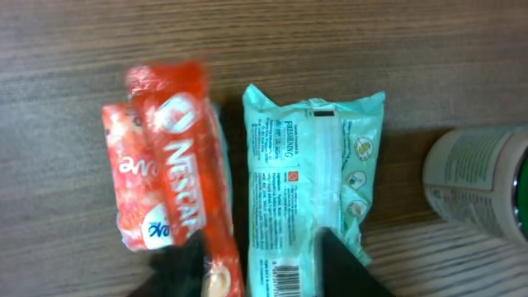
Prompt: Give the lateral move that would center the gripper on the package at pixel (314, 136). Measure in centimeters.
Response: Probably 2.6 cm right.

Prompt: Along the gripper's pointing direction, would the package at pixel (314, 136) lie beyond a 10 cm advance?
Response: no

